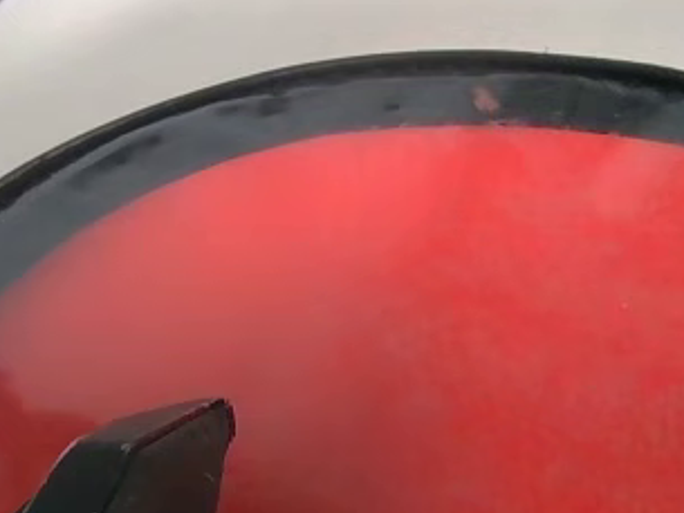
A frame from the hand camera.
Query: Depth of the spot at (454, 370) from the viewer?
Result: 0.118 meters
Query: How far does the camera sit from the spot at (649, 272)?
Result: 0.125 meters
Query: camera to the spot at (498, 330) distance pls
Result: 0.122 meters
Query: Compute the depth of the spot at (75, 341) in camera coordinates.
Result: 0.133 meters
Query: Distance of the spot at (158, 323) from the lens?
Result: 0.133 meters
